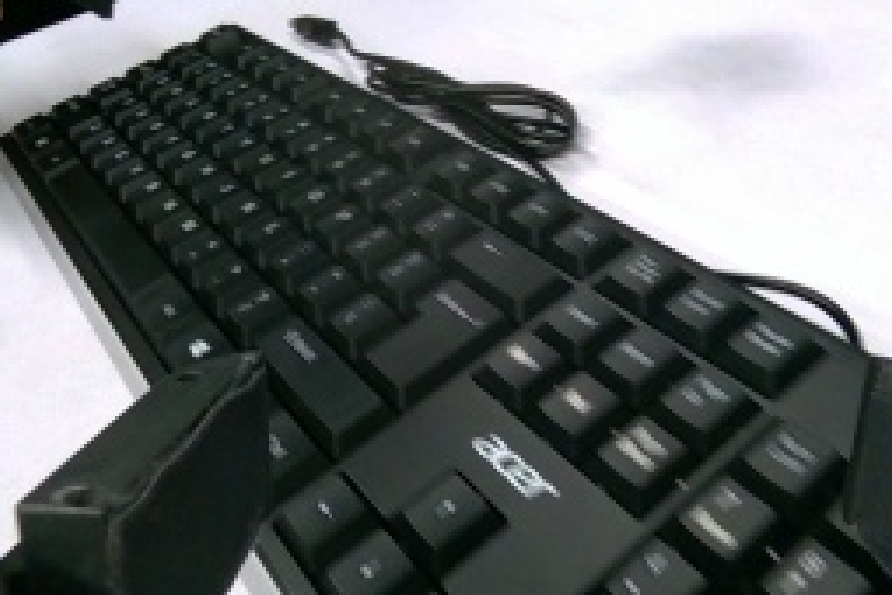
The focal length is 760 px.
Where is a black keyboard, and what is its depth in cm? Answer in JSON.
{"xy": [571, 572], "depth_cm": 14.6}
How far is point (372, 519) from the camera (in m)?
0.162
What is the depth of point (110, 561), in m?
0.061
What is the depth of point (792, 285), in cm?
19.8
